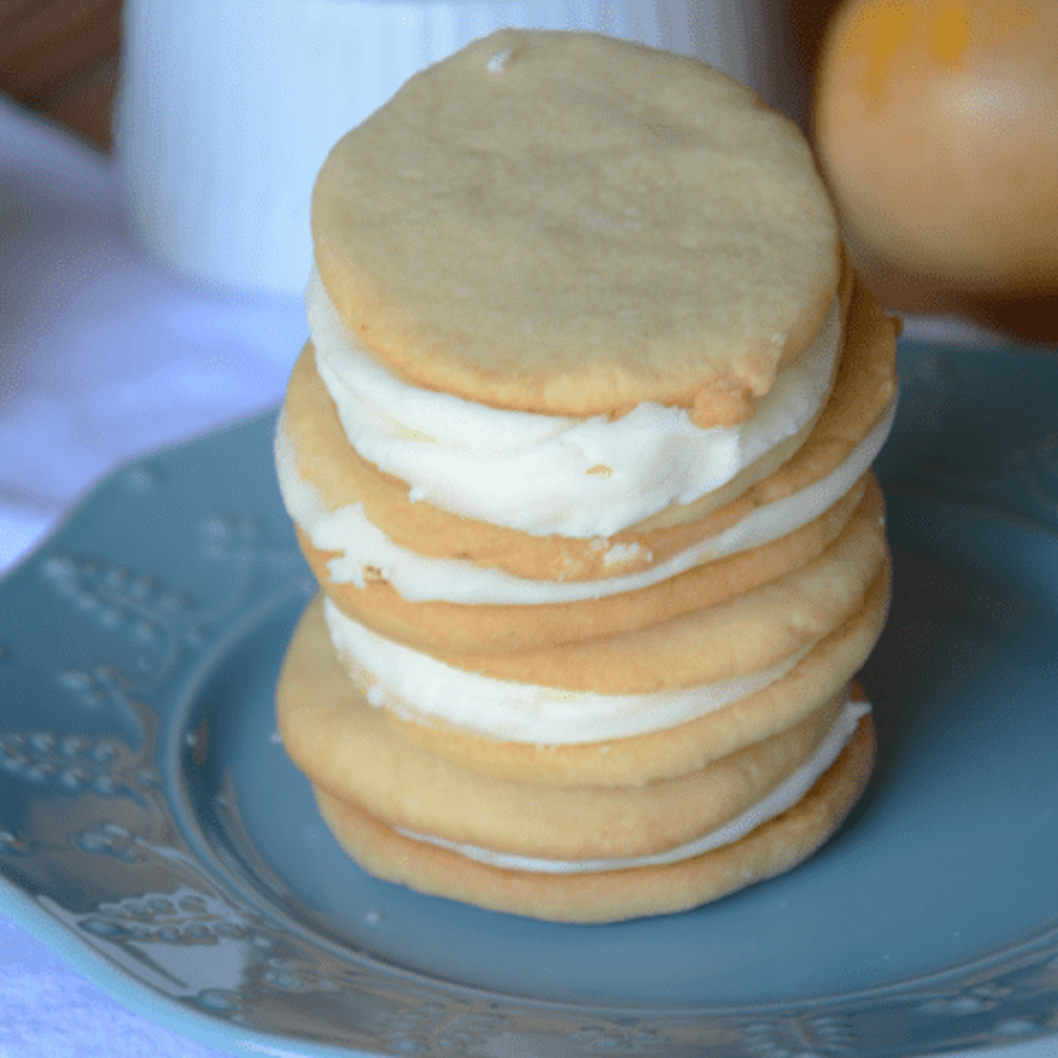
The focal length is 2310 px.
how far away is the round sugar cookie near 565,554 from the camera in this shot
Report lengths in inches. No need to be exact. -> 10
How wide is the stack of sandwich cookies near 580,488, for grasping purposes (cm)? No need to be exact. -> 7
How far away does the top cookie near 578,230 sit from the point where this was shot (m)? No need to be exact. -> 0.26
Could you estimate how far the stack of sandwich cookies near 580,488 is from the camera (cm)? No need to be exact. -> 25
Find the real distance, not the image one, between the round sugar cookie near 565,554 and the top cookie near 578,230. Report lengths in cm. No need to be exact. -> 4
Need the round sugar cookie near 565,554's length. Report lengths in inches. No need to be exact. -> 3
